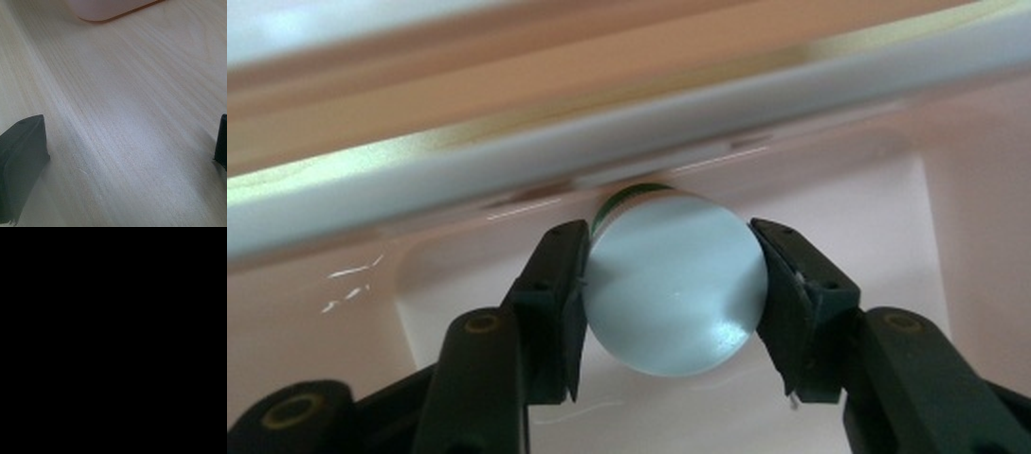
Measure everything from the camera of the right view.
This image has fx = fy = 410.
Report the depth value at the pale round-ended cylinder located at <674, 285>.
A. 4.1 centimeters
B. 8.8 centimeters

B. 8.8 centimeters

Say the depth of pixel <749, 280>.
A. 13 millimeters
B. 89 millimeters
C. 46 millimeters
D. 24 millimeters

B. 89 millimeters

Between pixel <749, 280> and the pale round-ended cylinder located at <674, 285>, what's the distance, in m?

0.017 meters

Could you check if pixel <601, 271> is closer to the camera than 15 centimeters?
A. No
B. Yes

B. Yes

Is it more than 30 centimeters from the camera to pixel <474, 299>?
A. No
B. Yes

A. No

